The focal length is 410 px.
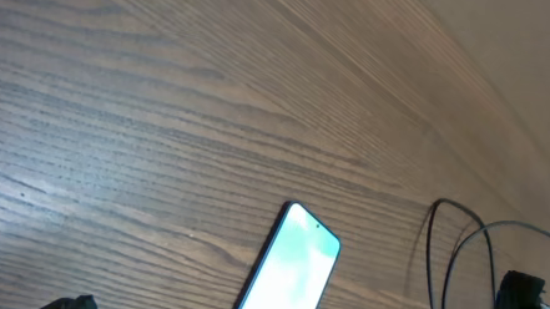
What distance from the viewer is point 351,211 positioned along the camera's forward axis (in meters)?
0.400

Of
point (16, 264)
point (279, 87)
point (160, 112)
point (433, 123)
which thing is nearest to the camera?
point (16, 264)

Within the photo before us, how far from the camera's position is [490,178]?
0.639 m

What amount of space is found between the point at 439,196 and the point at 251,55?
328mm

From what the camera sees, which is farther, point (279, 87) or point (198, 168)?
point (279, 87)

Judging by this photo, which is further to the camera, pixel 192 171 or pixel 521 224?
pixel 521 224

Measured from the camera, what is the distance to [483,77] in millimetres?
655

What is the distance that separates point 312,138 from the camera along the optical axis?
1.227 ft

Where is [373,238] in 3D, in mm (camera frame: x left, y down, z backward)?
(-103, 89, -419)

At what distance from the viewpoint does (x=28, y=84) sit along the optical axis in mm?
227

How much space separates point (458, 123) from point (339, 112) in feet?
0.864

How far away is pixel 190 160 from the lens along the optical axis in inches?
11.36

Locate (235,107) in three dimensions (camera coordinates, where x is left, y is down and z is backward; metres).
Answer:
(0.031, -0.036, -0.320)

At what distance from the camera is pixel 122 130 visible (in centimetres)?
25.9

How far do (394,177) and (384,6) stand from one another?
0.654 feet

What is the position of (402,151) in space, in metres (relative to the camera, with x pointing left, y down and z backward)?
(-0.149, -0.003, -0.472)

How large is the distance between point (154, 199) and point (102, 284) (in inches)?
2.36

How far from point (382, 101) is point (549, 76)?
0.357 m

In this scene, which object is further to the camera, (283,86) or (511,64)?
(511,64)

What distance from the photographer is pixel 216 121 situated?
1.007 ft

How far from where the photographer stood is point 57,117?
0.235 meters

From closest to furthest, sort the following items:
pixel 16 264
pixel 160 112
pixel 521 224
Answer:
pixel 16 264 → pixel 160 112 → pixel 521 224

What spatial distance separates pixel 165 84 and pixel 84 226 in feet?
0.353
